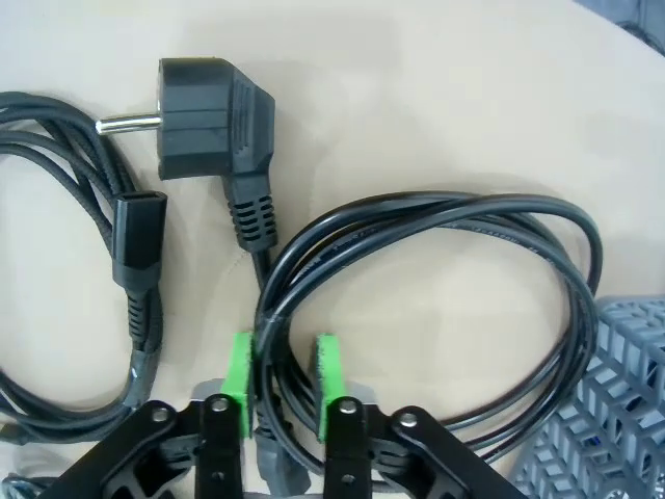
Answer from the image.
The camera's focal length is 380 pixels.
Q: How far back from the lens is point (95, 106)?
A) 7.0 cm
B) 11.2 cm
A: B
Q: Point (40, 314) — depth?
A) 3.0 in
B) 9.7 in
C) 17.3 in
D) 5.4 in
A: D
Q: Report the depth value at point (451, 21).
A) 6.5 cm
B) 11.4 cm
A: B
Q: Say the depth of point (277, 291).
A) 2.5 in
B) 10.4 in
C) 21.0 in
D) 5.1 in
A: D
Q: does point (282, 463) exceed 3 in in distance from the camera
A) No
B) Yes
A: B
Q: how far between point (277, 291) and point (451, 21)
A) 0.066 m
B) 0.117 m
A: B
